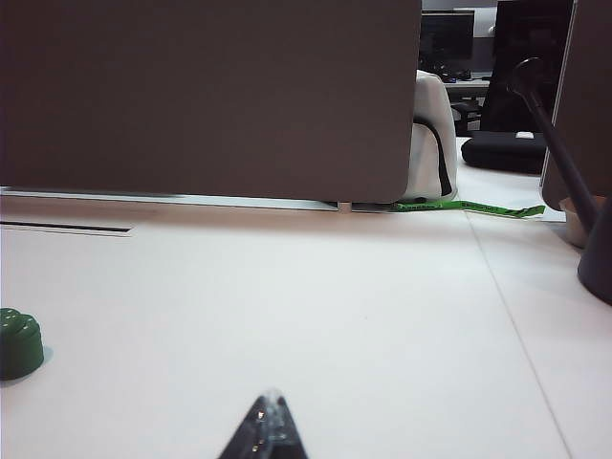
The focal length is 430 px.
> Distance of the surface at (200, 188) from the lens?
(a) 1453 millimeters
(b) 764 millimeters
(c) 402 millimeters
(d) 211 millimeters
(b) 764 millimeters
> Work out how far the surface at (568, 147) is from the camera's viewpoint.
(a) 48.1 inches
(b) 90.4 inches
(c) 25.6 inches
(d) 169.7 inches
(c) 25.6 inches
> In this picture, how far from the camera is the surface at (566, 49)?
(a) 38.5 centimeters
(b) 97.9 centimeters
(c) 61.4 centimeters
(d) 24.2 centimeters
(c) 61.4 centimeters
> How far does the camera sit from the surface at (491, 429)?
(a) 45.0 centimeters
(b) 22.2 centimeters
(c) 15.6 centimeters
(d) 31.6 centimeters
(d) 31.6 centimeters
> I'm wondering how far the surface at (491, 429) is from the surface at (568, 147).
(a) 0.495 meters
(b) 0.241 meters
(a) 0.495 meters
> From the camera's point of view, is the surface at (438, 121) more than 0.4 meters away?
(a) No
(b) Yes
(b) Yes
